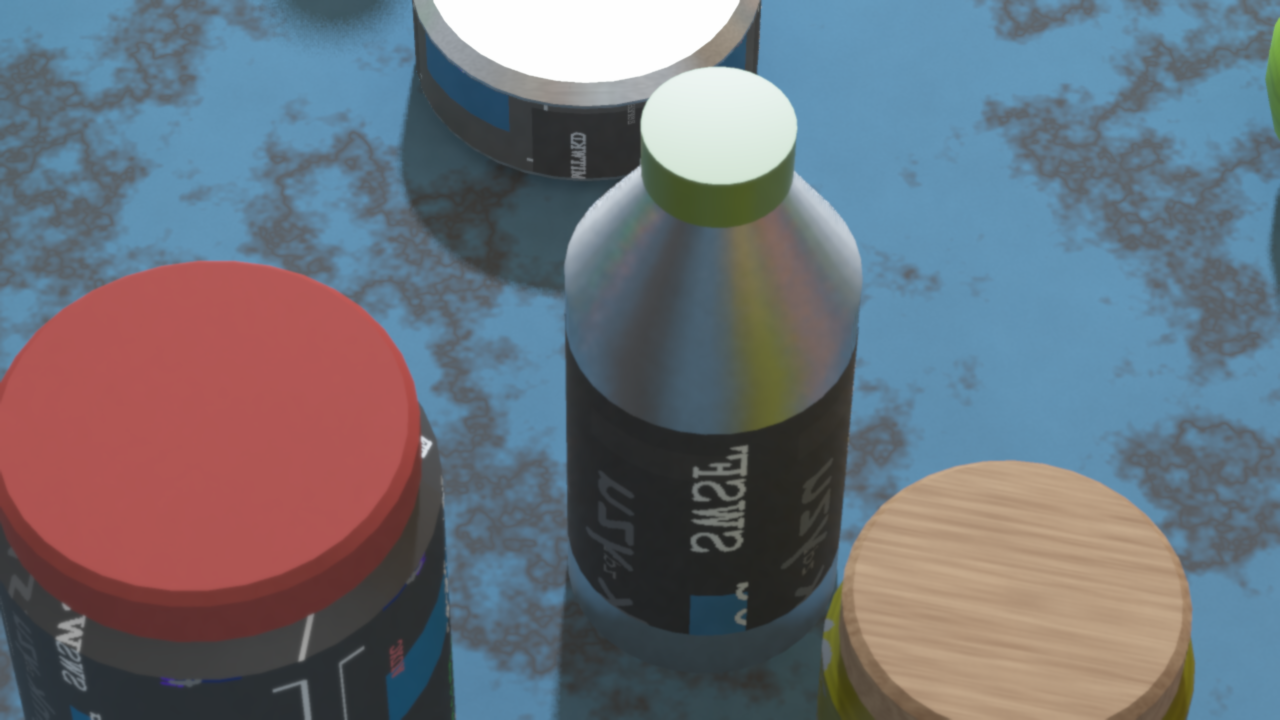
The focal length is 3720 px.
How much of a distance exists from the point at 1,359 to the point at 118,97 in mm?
84

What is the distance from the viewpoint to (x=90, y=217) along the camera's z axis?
89.2cm

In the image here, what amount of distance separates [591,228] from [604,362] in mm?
28

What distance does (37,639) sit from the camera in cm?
66.8

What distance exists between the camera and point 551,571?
0.83 m

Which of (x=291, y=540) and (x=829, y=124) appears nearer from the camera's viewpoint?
(x=291, y=540)

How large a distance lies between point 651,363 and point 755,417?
0.03 metres

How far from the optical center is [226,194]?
897 millimetres

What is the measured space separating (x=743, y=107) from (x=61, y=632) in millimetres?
167

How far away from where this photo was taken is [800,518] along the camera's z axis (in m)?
0.78

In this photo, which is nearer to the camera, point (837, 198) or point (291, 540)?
point (291, 540)

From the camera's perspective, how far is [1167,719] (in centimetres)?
68.8

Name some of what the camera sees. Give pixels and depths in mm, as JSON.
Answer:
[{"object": "bottle", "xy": [709, 384], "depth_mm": 733}]

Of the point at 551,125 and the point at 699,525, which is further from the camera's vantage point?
the point at 551,125

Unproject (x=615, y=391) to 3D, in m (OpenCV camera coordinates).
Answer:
(-0.005, 0.006, 0.745)

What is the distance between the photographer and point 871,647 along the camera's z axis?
0.68 metres

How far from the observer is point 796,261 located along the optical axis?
730 millimetres

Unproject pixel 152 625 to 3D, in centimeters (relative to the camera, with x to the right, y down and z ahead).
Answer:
(-8.5, 4.6, 64.9)
